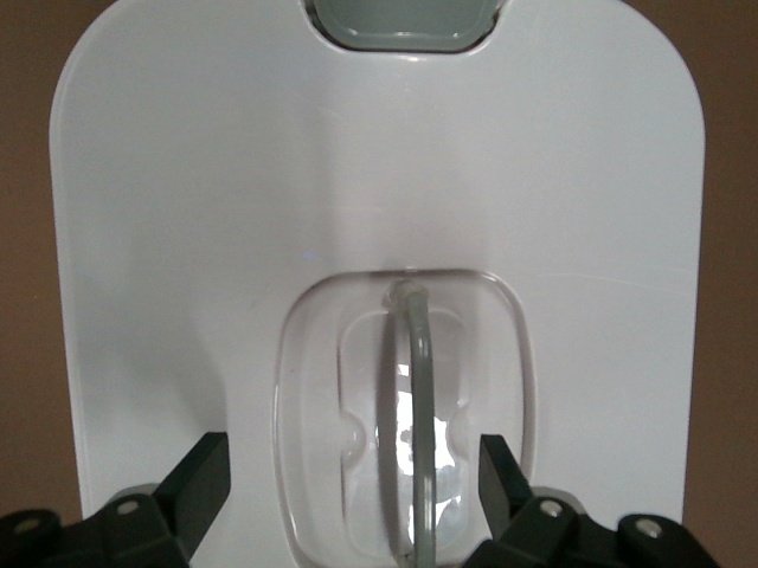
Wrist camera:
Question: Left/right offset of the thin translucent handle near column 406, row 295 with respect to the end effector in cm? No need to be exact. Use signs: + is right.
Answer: 2

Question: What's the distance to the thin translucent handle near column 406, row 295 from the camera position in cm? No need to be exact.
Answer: 16

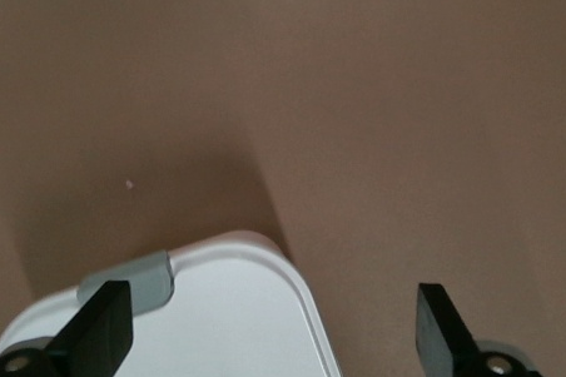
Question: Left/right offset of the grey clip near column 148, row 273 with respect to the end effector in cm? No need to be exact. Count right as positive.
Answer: -10

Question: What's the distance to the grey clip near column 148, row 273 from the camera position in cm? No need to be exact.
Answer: 33

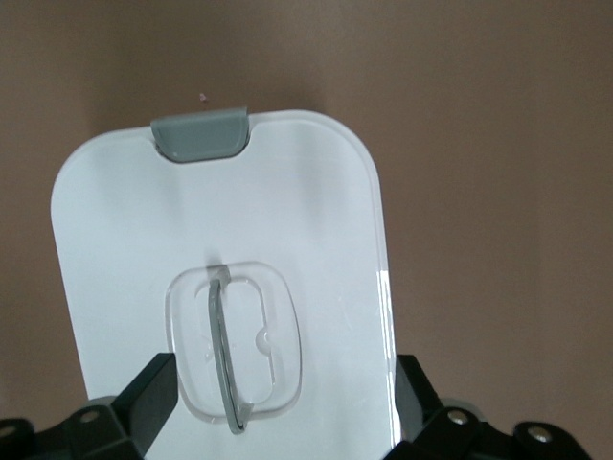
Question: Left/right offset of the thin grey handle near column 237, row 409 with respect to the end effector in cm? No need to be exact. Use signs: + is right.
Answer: -4

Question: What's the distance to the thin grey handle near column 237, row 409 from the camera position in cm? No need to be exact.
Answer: 28

